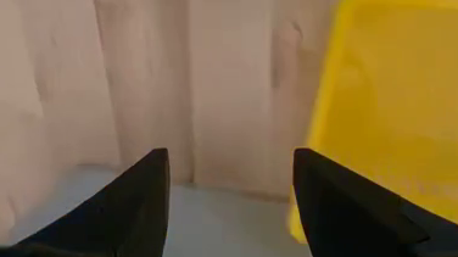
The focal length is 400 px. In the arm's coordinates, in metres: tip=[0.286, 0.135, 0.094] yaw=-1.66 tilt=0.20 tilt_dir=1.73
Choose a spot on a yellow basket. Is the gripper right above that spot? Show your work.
Yellow basket: pixel (446, 105)
Going straight down, the gripper lands at: (259, 51)
Error right in the image: about 0.094 m
Error up in the image: about -0.022 m
Image right, in the arm's axes = (cos(yaw), sin(yaw)) = (cos(-1.66), sin(-1.66)) = (-0.089, -0.996)
Image up, in the arm's axes = (-sin(yaw), cos(yaw)) = (0.996, -0.089)
Move = error right * image right + error up * image up = 0.094 * (-0.089, -0.996) + (-0.022) * (0.996, -0.089) = (-0.030, -0.092) m
Goal = tip + move = (0.286, 0.135) + (-0.030, -0.092) = (0.256, 0.043) m
Distance to move = sqrt((-0.030)^2 + (-0.092)^2) = 0.097 m
Lined up (within 0.02 m)? 0.097 >= 0.02, so no
